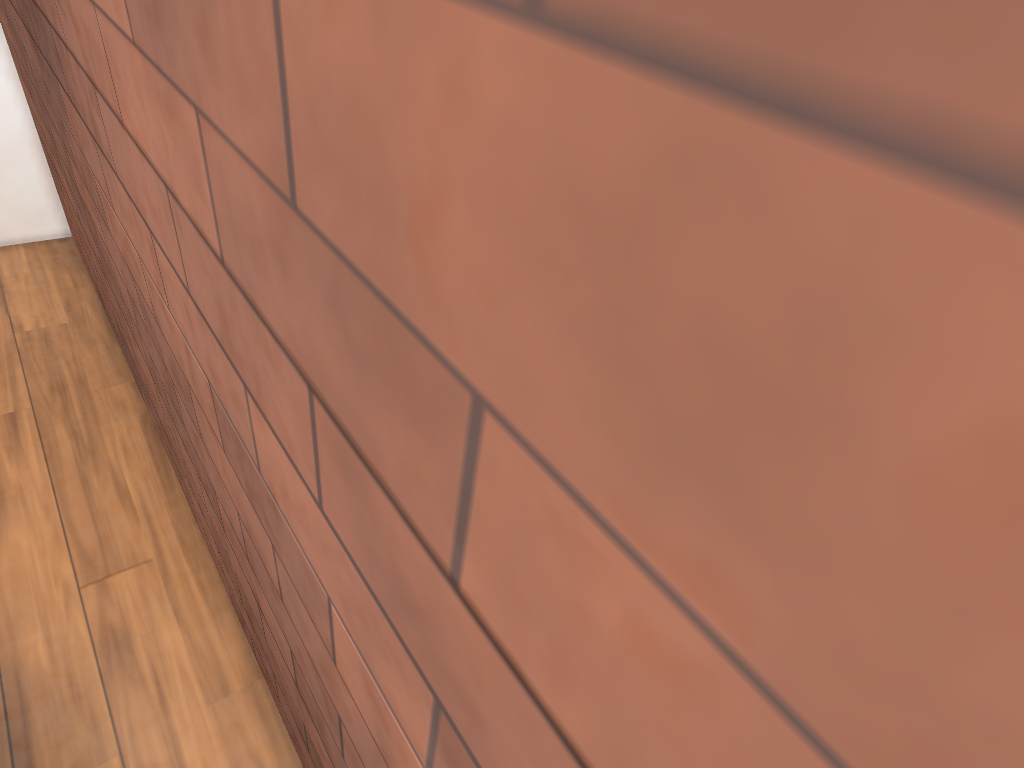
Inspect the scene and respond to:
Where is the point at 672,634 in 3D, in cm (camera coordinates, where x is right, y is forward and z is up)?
(3.7, 14.3, -5.8)

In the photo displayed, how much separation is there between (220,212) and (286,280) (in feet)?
0.346

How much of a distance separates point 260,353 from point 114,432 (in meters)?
1.473

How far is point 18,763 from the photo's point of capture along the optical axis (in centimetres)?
101.0

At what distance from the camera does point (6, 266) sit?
207.9cm

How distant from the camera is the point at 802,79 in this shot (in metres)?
0.085

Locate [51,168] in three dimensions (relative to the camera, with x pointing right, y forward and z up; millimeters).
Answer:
(-1495, 1997, 700)

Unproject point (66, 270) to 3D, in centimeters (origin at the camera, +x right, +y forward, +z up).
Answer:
(-152.7, 210.8, 38.9)

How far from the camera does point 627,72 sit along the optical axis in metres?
0.107

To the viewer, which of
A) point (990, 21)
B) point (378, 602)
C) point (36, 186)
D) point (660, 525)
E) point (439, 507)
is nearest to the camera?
point (990, 21)

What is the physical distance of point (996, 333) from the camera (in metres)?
0.075

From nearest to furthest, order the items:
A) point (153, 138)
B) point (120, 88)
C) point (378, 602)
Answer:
point (378, 602), point (153, 138), point (120, 88)

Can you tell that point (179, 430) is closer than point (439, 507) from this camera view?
No

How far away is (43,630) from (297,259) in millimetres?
1313

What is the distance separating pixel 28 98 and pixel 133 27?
1.971 meters

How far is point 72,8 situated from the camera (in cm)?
60.3

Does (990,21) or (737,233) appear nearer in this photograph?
(990,21)

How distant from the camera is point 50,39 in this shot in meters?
0.852

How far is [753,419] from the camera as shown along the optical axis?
0.107 meters

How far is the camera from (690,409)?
0.118m

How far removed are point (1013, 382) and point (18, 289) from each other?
2551 mm

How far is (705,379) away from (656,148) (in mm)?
42

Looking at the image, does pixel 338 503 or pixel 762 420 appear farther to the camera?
pixel 338 503
